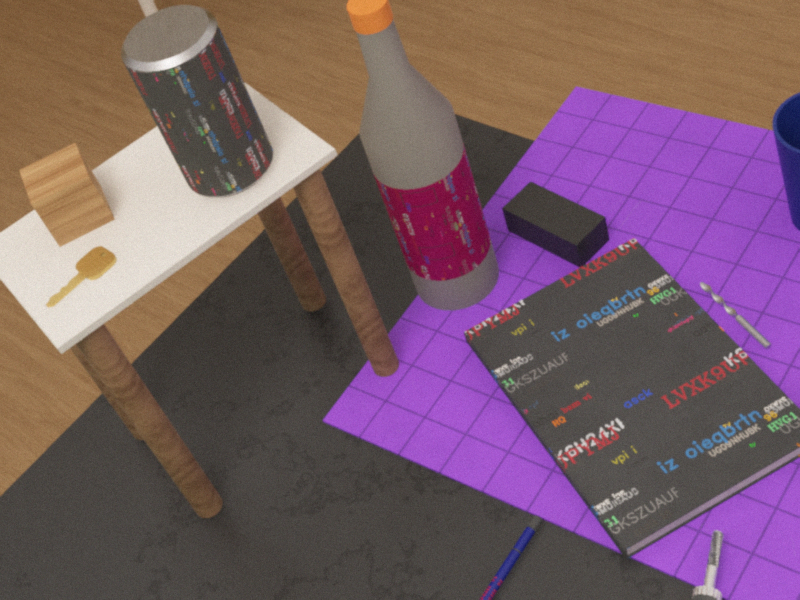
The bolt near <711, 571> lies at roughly 84.6 cm from the camera.
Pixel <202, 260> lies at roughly 223.9 cm from the camera.
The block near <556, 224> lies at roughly 107.1 cm from the camera.
